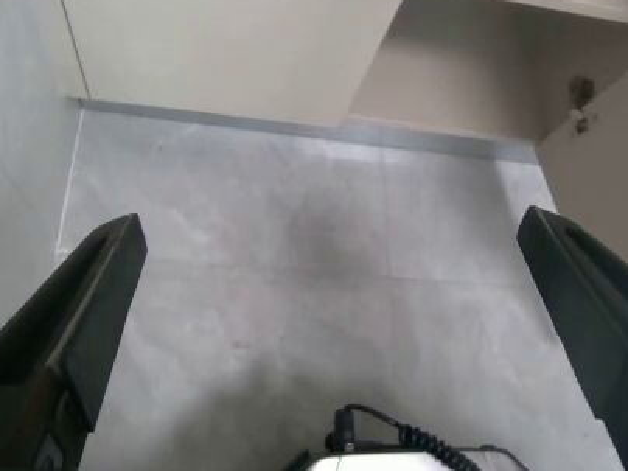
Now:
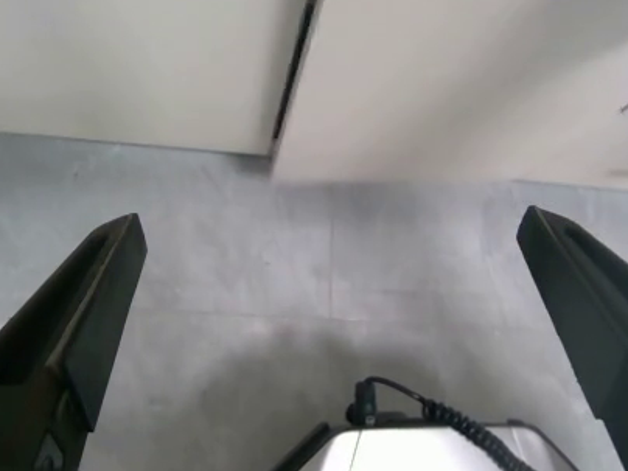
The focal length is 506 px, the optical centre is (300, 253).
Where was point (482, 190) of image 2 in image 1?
[507, 170]
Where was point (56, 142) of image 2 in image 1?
[141, 119]
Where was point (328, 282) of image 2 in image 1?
[384, 244]
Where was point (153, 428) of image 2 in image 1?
[240, 368]
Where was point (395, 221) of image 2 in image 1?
[436, 194]
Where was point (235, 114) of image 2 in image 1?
[324, 84]
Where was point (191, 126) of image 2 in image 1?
[283, 96]
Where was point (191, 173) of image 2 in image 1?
[261, 149]
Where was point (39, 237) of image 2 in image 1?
[130, 200]
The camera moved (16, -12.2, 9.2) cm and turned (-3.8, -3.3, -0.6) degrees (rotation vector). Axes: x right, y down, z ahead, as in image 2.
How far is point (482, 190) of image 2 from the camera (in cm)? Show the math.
Match in image 1: (507, 170)
Lens distortion: small
With the camera's turn undone = (507, 170) rotated by (3.8, 3.3, 0.6) degrees = (546, 135)
Shift in x = 546 - 482 = 64 px
Pixels from centre = 546 - 300 = 246 px
Depth = (focal length · move right - pixels from centre · move ahead) / shift = (506 · 16 - 246 · 9.2) / 64 = (8096 - 2263.2) / 64 = 5832.8 / 64 = 91.1 cm
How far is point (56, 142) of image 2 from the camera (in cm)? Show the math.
Match in image 1: (141, 119)
Lens distortion: small
With the camera's turn undone = (141, 119) rotated by (3.8, 3.3, 0.6) degrees = (171, 83)
Shift in x = 171 - 56 = 115 px
Pixels from centre = 171 - 300 = -129 px
Depth = (focal length · move right - pixels from centre · move ahead) / shift = (506 · 16 - (-129) · 9.2) / 115 = (8096 - (-1186.8)) / 115 = 9282.8 / 115 = 80.7 cm
